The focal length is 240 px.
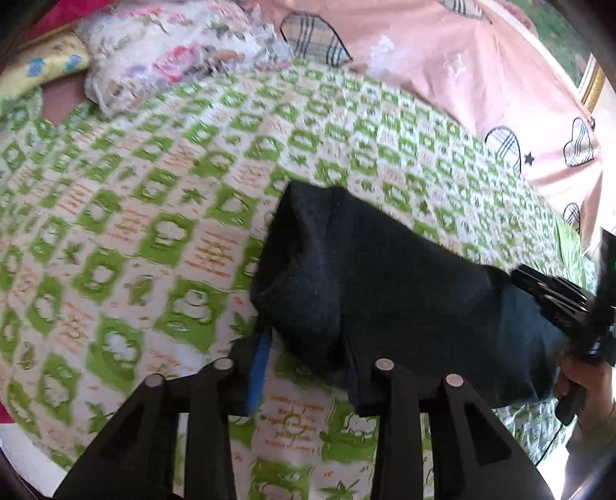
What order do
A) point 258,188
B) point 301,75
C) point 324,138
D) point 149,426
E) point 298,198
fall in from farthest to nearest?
point 301,75 > point 324,138 > point 258,188 > point 298,198 > point 149,426

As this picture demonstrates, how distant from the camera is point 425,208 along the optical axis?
0.874ft

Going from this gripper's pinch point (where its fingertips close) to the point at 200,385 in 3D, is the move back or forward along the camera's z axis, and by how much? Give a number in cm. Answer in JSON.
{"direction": "back", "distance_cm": 6.8}

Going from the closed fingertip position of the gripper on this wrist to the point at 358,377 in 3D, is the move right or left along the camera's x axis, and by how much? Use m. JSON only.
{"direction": "right", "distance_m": 0.019}

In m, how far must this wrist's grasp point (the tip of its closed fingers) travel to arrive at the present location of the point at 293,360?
0.029

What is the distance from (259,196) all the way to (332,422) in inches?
7.26

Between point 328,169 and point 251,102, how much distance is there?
0.163 metres

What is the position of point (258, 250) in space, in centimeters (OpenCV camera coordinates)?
(-3.3, -0.6, 17.3)

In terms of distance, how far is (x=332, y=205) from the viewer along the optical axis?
0.147 m

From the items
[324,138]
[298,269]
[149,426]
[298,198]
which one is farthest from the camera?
[324,138]

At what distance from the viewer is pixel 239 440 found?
99mm

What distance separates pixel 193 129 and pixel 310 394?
11.38 inches

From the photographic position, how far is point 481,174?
376mm

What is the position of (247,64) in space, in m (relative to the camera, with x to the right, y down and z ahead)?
(-0.111, -0.390, 0.347)

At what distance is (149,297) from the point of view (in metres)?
0.129

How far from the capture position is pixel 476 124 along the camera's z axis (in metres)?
0.401

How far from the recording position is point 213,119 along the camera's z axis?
245 mm

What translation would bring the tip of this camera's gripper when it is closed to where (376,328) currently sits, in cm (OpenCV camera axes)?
(4.4, 0.7, 0.0)

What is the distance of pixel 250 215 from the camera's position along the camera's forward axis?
7.40 inches

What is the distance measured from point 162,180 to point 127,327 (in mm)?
137

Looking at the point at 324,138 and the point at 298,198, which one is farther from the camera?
the point at 324,138

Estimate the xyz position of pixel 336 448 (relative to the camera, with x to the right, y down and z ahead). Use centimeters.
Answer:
(2.1, 11.7, 10.9)

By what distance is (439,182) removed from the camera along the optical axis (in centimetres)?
31.7

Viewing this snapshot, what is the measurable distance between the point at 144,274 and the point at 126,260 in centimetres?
2.2

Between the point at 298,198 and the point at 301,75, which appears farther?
the point at 301,75

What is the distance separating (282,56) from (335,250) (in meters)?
0.514

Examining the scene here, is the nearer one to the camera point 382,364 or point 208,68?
point 382,364
